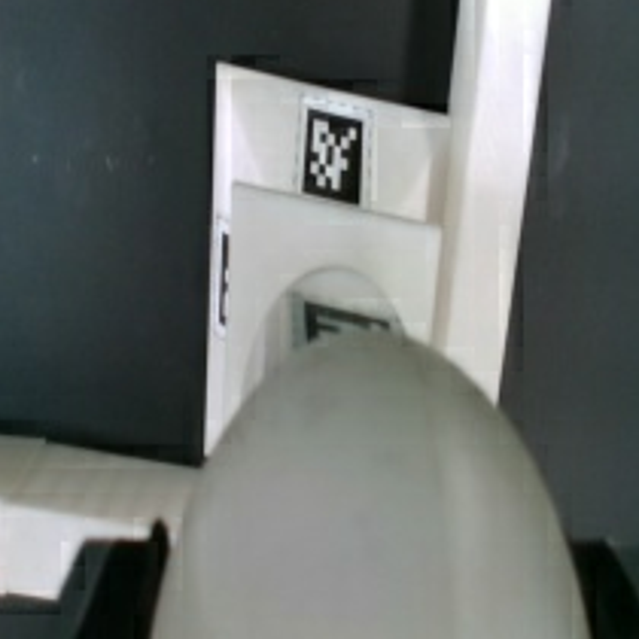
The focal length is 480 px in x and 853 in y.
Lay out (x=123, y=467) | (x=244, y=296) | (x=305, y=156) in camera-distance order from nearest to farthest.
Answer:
(x=244, y=296) < (x=305, y=156) < (x=123, y=467)

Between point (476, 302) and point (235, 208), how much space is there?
0.282ft

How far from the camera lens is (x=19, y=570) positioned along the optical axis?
0.174 metres

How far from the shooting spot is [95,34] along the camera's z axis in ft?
0.582

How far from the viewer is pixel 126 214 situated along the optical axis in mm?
187

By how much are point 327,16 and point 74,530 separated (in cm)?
13.7

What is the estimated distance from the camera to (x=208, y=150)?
18.4 centimetres

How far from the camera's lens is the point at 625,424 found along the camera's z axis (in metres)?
0.204

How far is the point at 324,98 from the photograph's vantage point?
17.4 centimetres

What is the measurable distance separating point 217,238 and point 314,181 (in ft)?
0.135

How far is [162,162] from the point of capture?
0.606ft

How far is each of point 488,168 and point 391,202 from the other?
0.111 feet

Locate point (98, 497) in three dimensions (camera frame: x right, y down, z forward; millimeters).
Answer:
(-79, 36, 176)

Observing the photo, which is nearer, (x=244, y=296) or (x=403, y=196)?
(x=244, y=296)

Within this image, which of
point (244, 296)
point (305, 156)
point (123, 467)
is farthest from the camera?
point (123, 467)

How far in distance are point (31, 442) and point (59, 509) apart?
36 mm

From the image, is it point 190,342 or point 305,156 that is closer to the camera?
point 305,156

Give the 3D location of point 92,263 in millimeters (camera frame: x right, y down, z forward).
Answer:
(-88, -12, 190)

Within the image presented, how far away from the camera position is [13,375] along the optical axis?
0.196 m

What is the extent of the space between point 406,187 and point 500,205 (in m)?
0.033

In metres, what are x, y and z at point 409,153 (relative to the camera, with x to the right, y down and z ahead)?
(0.033, -0.034, 0.174)

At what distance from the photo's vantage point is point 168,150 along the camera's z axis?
7.24 inches

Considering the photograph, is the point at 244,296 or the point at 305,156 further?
the point at 305,156
